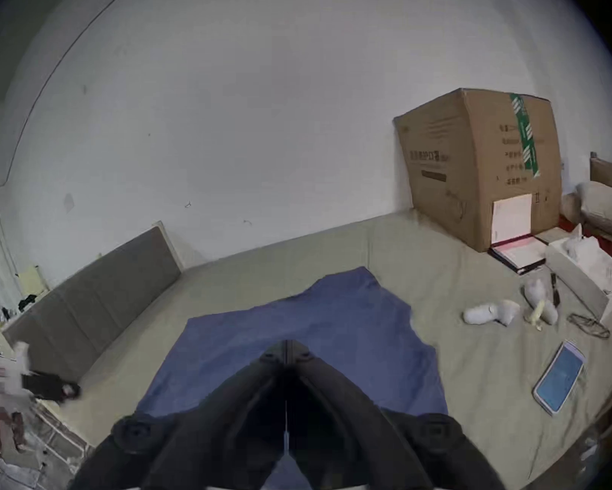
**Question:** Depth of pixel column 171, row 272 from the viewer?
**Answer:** It's about 118.8 cm away.

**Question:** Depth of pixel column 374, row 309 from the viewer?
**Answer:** It's about 49.6 cm away.

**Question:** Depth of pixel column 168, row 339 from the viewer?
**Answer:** It's about 58.7 cm away.

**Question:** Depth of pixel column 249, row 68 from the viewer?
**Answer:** It's about 87.2 cm away.

